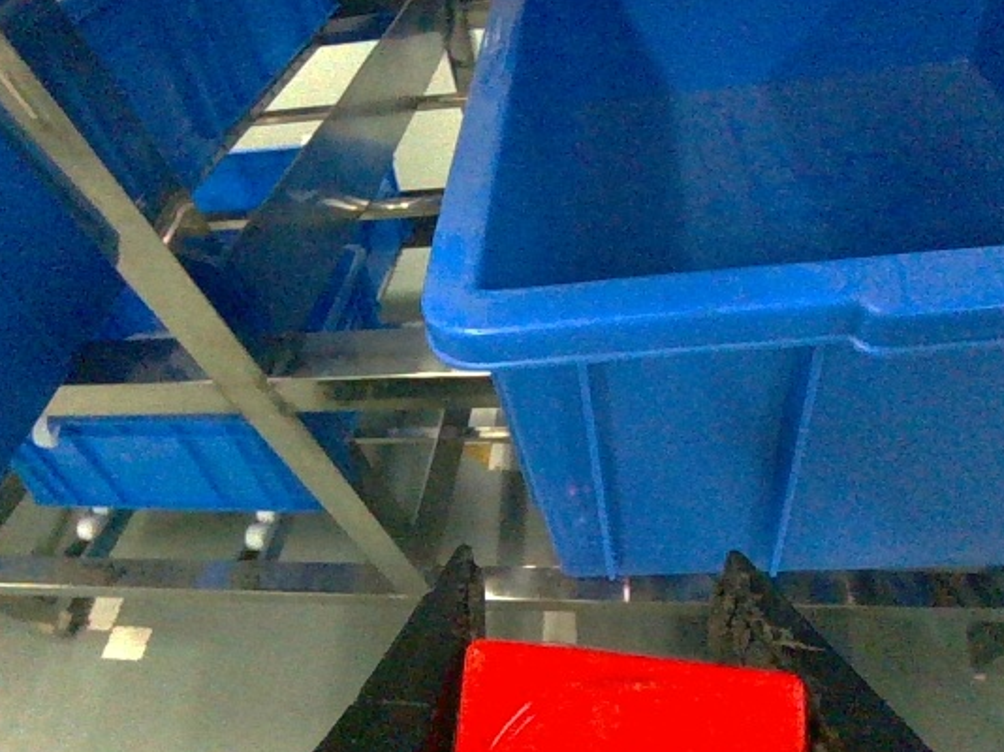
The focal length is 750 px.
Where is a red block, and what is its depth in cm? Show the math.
Position in the image: (580, 741)
Edges: (457, 737), (805, 737)
Size in pixels = 805 − 457 = 348 px
Physical size ≈ 3.0 cm
Distance = focal length × physical size ÷ size in pixels = 750 × 3.0 ÷ 348 = 6.5 cm
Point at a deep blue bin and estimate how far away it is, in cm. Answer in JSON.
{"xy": [798, 102], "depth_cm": 58.9}
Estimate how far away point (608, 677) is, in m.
0.068
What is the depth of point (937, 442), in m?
0.233
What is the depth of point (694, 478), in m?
0.268
